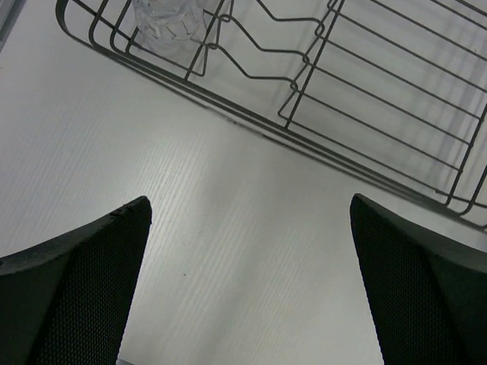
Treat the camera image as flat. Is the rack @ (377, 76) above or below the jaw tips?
Above
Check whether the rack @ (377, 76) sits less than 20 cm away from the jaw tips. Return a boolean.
False
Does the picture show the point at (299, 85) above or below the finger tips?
Above
